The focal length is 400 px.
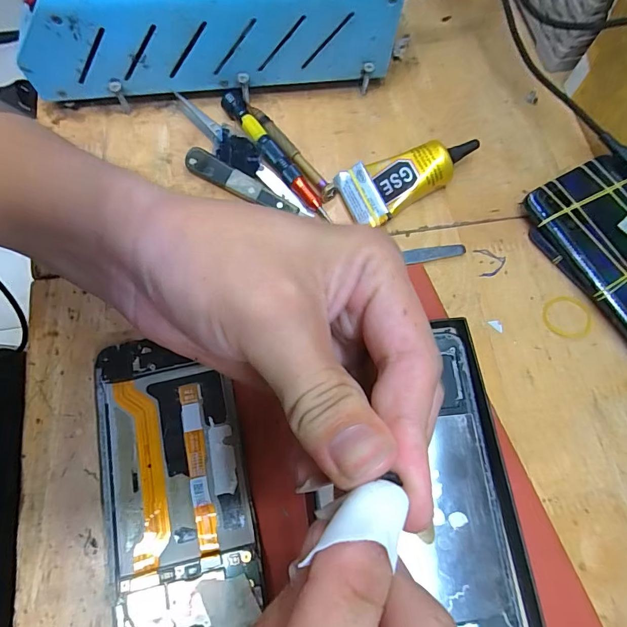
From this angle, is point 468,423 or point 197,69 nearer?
point 468,423

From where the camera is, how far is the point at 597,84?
273 mm

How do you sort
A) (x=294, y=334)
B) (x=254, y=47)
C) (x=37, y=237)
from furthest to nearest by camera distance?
(x=254, y=47) > (x=37, y=237) > (x=294, y=334)

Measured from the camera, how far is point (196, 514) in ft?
0.681

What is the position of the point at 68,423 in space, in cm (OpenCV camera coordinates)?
(-13.9, 6.3, 23.0)

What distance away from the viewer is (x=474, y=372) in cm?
22.8

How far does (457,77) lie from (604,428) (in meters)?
0.264

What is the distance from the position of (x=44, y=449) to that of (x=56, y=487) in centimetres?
2.2

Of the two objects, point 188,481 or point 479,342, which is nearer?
point 188,481

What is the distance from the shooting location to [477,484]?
209 millimetres

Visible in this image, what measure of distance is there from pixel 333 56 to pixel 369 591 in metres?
0.299

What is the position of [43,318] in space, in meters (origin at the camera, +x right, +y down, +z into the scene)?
(-0.166, 0.003, 0.249)

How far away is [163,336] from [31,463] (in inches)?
5.54

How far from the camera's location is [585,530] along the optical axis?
0.220 metres

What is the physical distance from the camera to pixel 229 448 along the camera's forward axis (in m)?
0.218

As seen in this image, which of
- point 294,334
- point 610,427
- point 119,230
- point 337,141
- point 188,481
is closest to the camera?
point 294,334

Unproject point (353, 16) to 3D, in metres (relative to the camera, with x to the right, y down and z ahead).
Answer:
(0.025, -0.181, 0.247)

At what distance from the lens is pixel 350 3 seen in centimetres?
24.0

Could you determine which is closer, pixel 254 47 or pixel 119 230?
pixel 119 230

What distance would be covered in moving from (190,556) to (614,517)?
0.746 ft

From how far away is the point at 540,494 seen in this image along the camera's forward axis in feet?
0.735

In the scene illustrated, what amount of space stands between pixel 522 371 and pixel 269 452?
158 millimetres

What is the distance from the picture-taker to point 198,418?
8.76 inches
